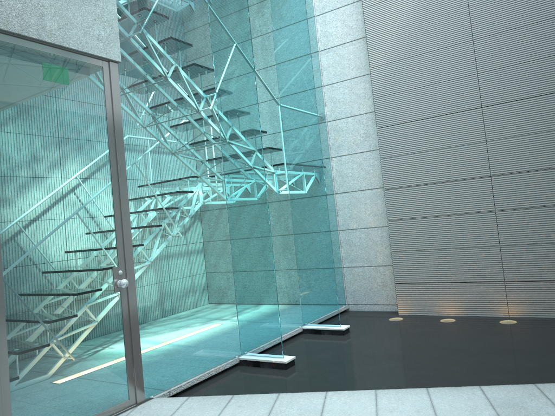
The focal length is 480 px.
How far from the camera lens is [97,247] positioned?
270cm

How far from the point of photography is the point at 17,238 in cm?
233

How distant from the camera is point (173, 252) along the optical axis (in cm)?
317

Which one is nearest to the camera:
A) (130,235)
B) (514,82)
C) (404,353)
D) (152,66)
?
(130,235)

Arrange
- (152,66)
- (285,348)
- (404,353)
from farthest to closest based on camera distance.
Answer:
(285,348)
(404,353)
(152,66)

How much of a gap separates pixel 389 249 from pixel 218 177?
2186 mm

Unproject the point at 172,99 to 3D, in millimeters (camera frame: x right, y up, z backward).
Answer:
(-729, 639, -3337)

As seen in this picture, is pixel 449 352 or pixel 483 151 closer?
pixel 449 352

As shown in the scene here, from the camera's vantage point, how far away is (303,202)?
441 cm

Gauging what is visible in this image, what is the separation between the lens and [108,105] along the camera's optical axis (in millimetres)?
2873

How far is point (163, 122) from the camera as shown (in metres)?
3.23

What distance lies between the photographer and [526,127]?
4112 mm

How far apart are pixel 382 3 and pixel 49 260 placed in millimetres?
3932

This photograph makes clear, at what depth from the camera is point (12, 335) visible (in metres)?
2.25

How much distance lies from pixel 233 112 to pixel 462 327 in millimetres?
2578

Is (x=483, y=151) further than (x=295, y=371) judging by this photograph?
Yes

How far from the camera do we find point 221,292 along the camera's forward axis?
11.6 ft

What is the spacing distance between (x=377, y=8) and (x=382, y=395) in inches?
147

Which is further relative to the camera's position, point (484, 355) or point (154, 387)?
point (484, 355)

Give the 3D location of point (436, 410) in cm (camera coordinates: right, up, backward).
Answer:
(75, -104, -228)

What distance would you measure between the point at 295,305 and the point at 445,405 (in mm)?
2122

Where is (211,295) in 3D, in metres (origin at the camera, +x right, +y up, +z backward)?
(-0.47, -0.74, -3.43)

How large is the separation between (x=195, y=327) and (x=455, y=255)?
2.51 m
